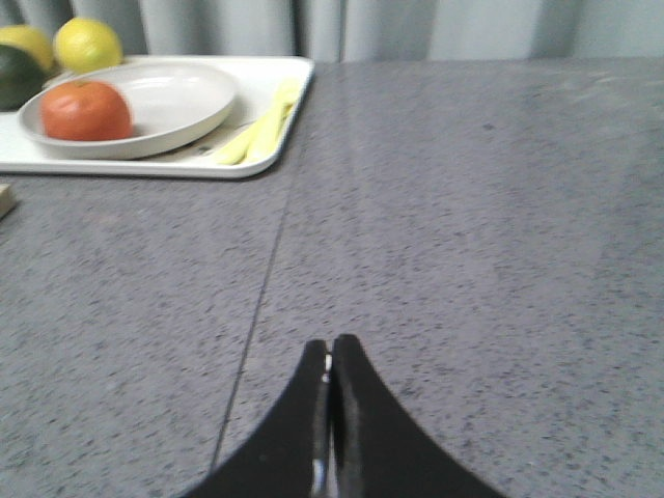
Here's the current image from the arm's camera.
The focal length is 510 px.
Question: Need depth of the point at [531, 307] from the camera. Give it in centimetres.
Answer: Looks like 29.2 centimetres.

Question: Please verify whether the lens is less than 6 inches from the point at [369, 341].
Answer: no

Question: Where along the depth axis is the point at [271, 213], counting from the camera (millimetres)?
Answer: I'd say 380 millimetres.

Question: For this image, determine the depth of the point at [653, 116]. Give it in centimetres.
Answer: About 49.3 centimetres from the camera.

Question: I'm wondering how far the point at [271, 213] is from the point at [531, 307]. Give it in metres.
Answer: Looks like 0.190 metres.

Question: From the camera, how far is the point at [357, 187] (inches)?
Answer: Somewhere near 16.0 inches.

